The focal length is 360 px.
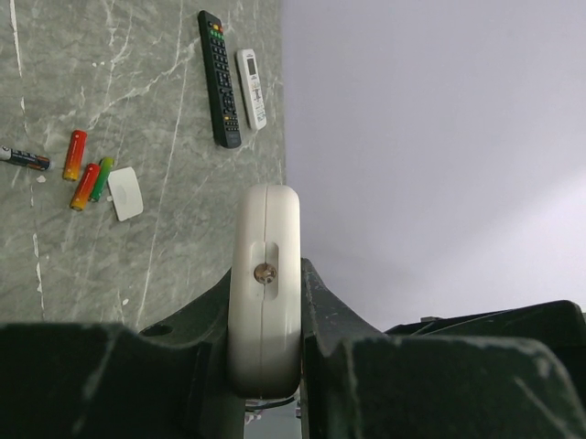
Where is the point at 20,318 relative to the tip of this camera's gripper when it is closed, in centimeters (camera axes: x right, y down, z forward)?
(-19.4, 5.4, 11.2)

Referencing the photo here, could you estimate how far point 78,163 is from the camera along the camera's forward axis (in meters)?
0.299

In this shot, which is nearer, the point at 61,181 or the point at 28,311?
the point at 28,311

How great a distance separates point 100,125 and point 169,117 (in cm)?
10.8

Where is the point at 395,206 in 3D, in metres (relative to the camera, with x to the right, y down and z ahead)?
(0.232, -0.035, 0.804)

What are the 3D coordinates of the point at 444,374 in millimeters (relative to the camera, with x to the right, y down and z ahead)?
(14, 14, 32)

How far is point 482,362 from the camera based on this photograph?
3.2 cm

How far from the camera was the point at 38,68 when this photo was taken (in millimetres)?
276

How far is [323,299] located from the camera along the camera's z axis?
98 mm

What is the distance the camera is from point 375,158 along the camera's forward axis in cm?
80.6

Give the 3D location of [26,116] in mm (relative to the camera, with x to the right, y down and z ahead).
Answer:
(-199, -79, 266)

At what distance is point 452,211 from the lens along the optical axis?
772 mm

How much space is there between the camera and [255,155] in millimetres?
670

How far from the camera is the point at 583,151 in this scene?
69.6 centimetres

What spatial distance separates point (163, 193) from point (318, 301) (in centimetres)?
35.9

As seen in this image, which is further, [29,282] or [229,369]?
[29,282]

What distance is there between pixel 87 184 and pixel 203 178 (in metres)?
0.201

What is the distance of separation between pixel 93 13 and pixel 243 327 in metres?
0.366

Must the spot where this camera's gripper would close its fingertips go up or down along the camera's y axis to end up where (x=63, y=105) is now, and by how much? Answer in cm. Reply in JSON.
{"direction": "up", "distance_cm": 11.4}

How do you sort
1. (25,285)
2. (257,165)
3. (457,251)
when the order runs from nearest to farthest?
(25,285) → (257,165) → (457,251)

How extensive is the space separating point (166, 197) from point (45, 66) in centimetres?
17.5

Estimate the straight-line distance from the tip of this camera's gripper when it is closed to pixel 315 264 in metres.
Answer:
0.729

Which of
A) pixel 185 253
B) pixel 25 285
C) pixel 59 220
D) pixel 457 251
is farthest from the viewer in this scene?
pixel 457 251

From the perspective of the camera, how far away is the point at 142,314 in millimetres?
381

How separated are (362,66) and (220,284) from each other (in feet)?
2.633

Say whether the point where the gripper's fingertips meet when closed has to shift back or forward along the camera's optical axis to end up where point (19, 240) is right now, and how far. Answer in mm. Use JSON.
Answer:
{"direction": "forward", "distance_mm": 111}

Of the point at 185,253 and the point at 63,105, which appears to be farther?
the point at 185,253
